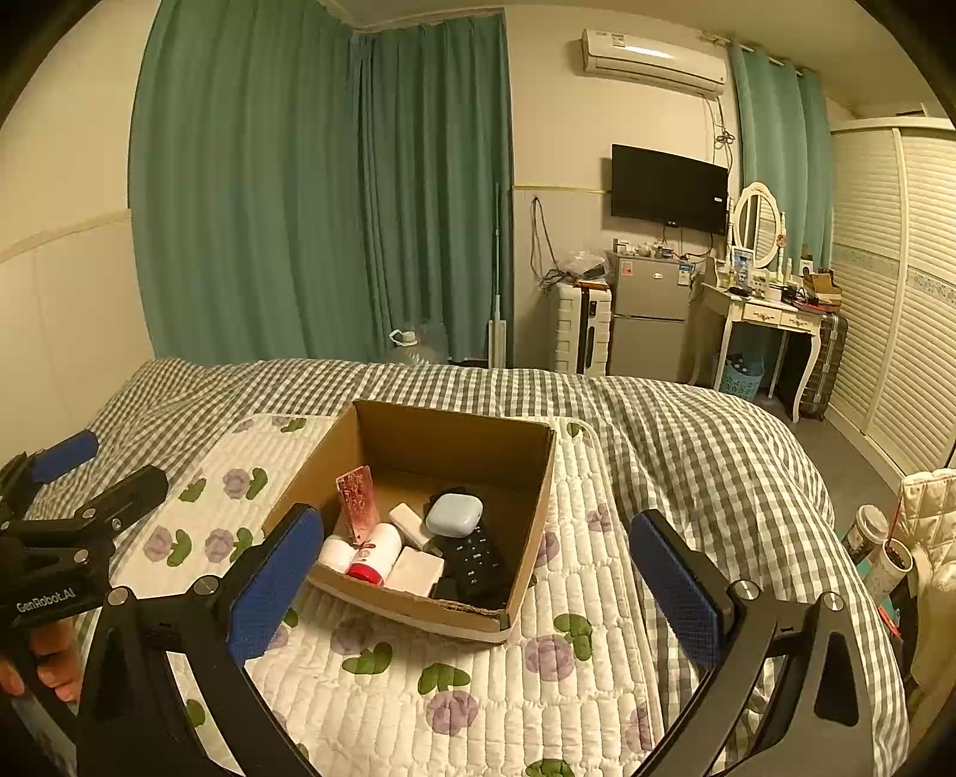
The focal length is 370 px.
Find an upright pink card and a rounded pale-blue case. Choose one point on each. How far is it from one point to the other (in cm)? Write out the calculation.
Upright pink card: at (357, 502), depth ≈ 34.0 cm
Rounded pale-blue case: at (454, 514), depth ≈ 33.2 cm
Offset in the image plane ≈ 9.7 cm
Depth offset = 34.0 - 33.2 = 0.8 cm
Distance = sqrt(offset in the image plane^2 + depth offset^2) = sqrt(9.7^2 + 0.8^2) = 9.7 cm
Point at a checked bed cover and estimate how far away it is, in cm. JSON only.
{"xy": [688, 431], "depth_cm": 39.1}
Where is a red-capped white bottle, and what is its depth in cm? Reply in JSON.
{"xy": [374, 553], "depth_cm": 30.8}
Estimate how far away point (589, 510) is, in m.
0.38
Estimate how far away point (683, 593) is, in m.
0.07
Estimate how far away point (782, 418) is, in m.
1.71
